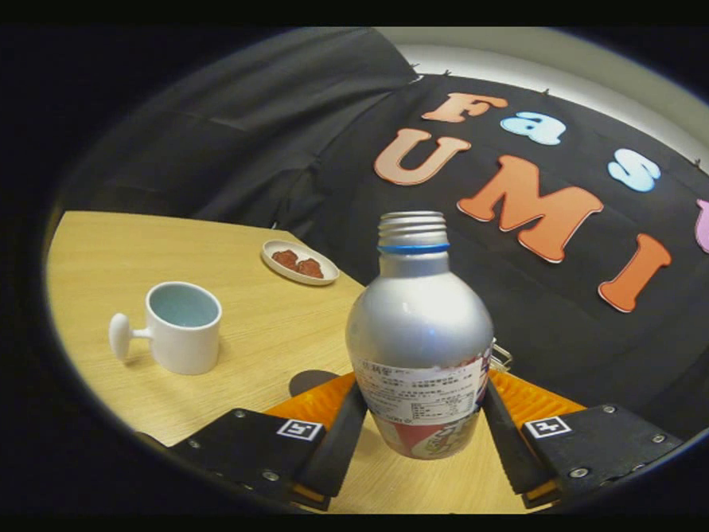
* **distance camera to the bottle near (418, 334):** 8.8 centimetres.
* **which nearer the point at (266, 179) vs the point at (519, 157):** The point at (519, 157).
* **the point at (485, 323) camera distance:** 9.6 centimetres.
* **the point at (527, 449) depth estimate:** 4.9 centimetres.
* **the point at (586, 135) depth estimate:** 48.9 centimetres.
* **the bottle near (418, 334) distance from the point at (525, 283):** 70.6 centimetres.
